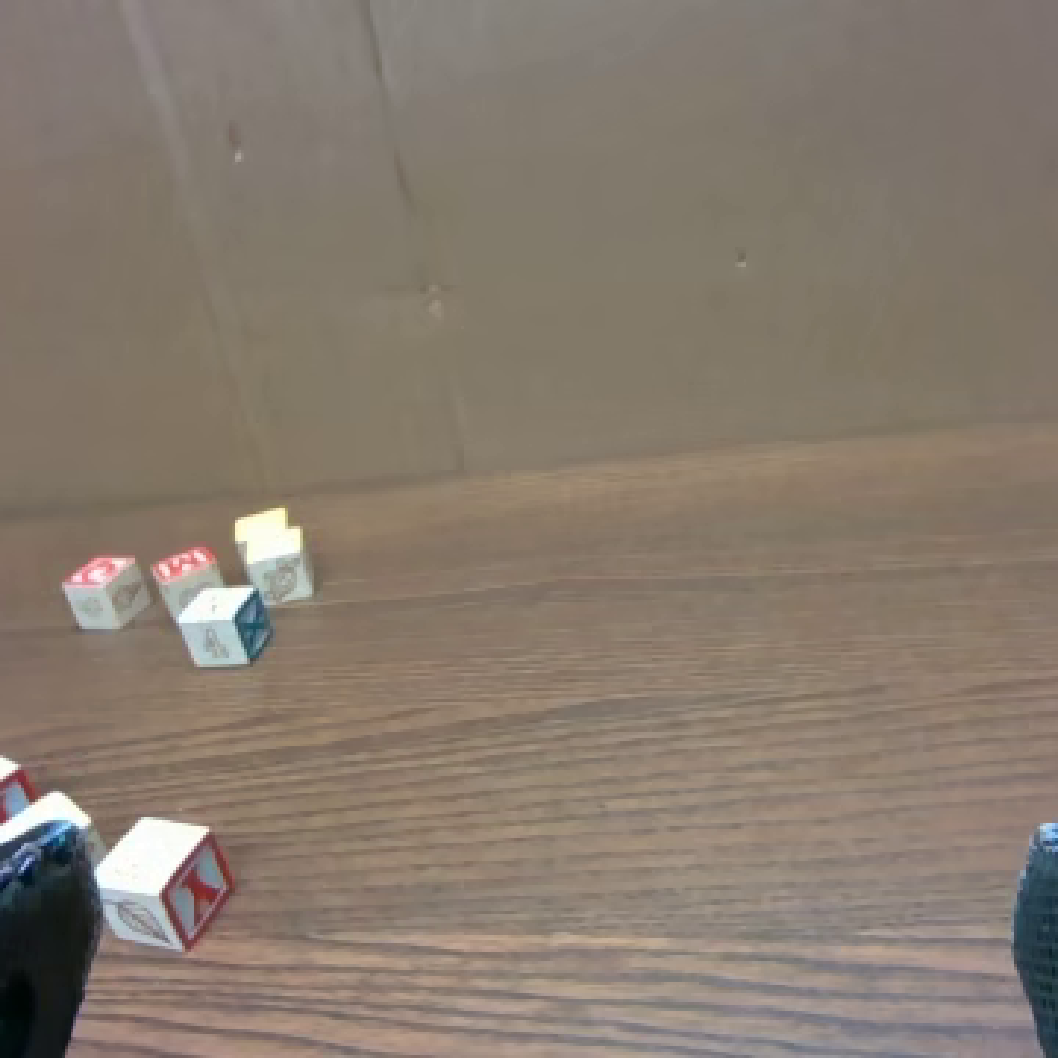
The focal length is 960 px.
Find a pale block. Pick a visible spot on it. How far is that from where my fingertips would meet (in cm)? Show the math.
Where the fingertips would meet: at (547, 875), depth ≈ 9.5 cm
Pale block: at (166, 880), depth ≈ 31.5 cm
Ahead = object depth - fingertip depth = 31.5 - 9.5 = 22.0 cm
Right of the fingertips ≈ -12.7 cm
Down from the fingertips ≈ 8.3 cm
Distance = √(ahead² + right² + down²) = √(22.0² + (-12.7)² + 8.3²) = 26.7 cm
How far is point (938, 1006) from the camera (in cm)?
26.3
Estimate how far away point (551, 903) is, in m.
0.32
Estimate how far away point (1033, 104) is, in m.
0.51
